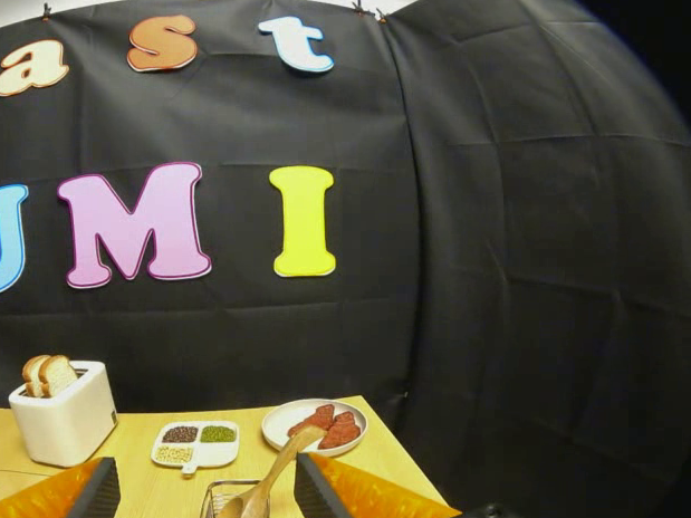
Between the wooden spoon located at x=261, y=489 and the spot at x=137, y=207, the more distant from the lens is the spot at x=137, y=207.
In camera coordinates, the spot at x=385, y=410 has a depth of 104.7 centimeters.
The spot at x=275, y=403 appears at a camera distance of 87.8 centimeters.
